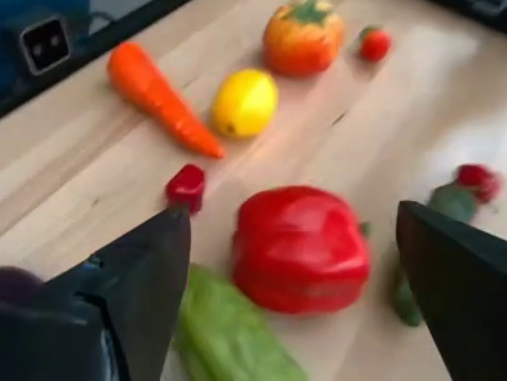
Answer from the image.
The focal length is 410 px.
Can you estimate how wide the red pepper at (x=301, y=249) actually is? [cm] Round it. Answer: 8 centimeters
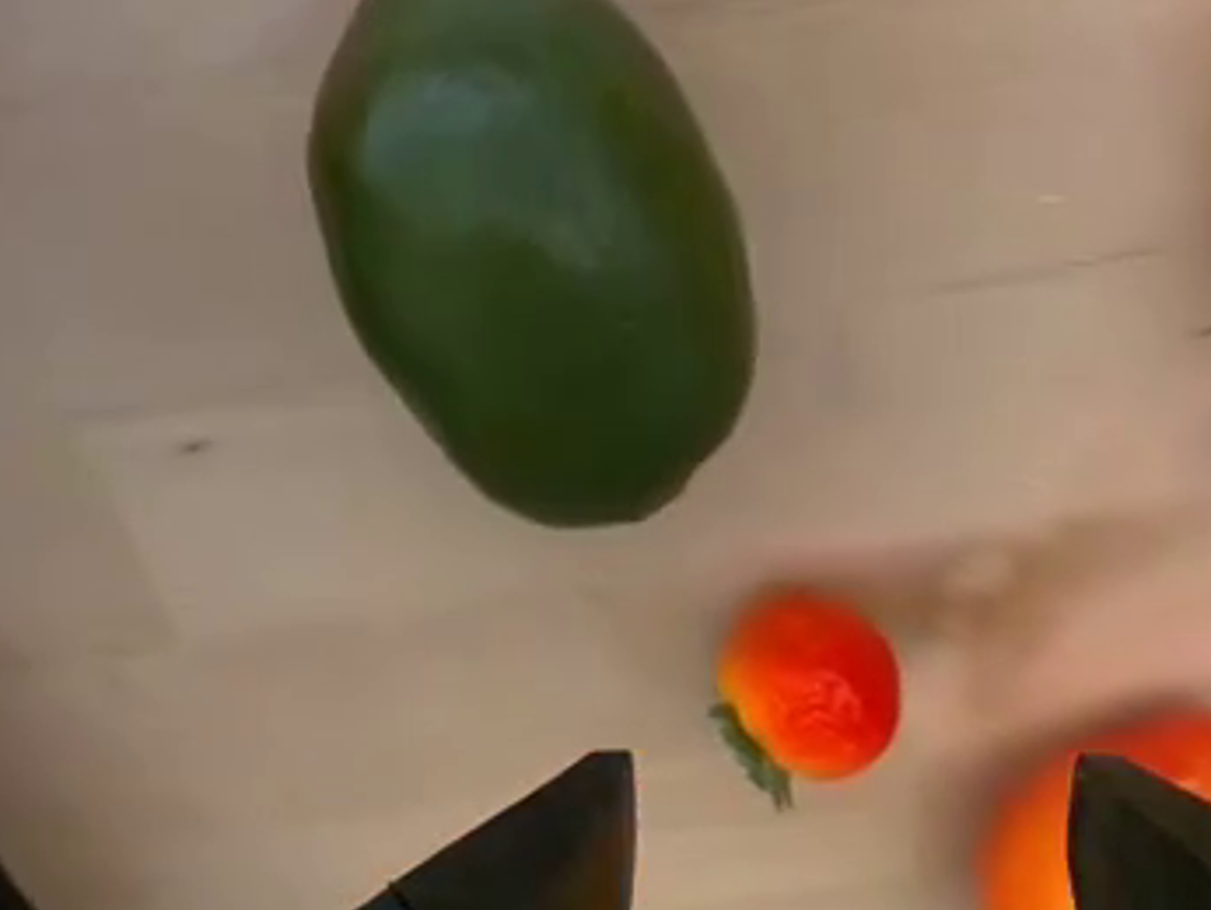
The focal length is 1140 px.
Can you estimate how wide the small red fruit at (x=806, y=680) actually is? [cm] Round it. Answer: 4 centimeters
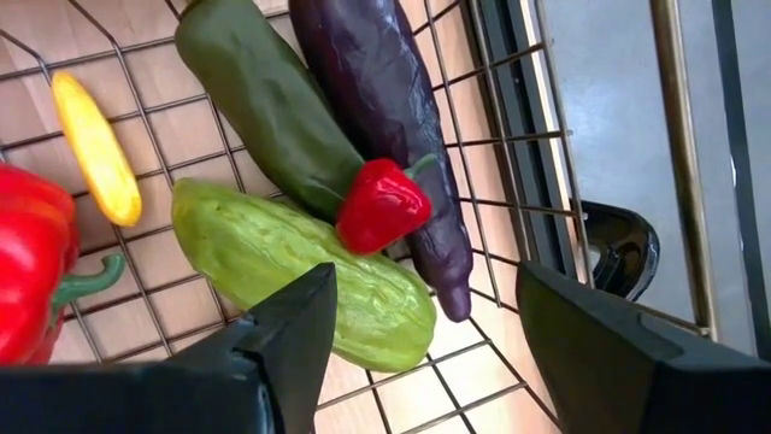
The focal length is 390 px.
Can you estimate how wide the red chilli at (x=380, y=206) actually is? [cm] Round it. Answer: 4 centimeters
